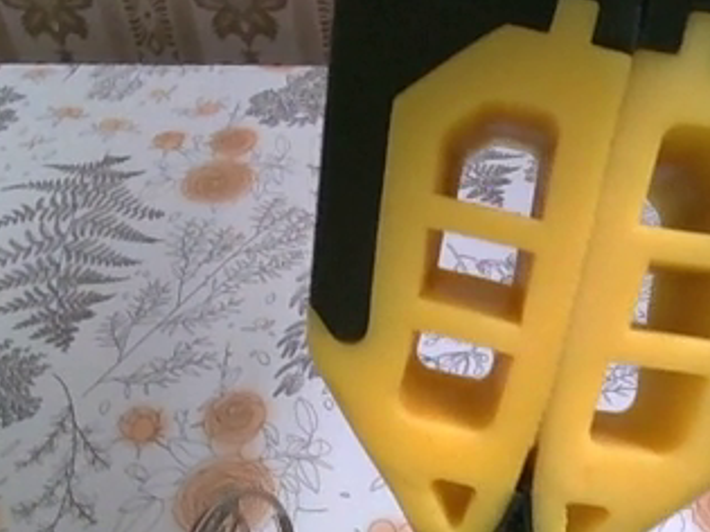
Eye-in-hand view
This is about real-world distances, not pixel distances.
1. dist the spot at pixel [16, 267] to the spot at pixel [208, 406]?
14.9 cm
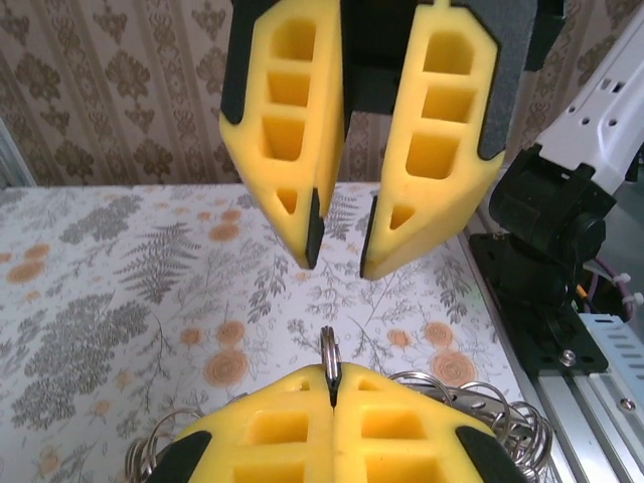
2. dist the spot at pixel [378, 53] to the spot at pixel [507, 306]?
33.3 cm
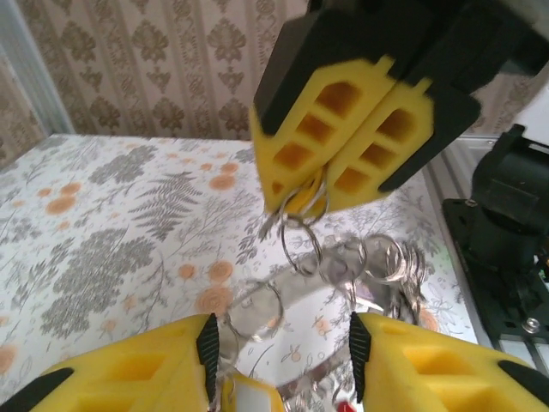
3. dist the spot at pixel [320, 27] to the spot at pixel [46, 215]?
52.3 cm
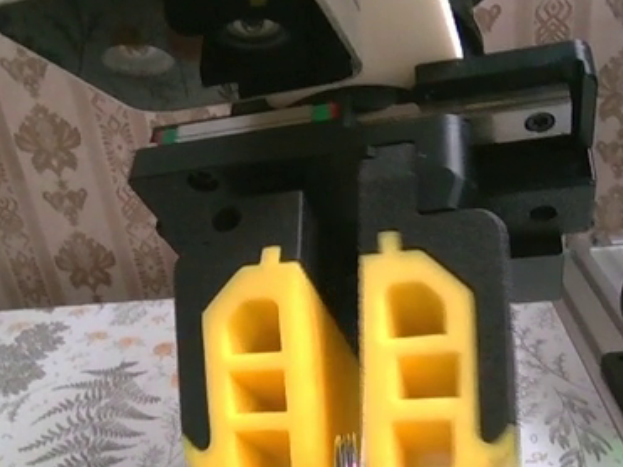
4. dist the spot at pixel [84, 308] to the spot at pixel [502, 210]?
59.9 cm
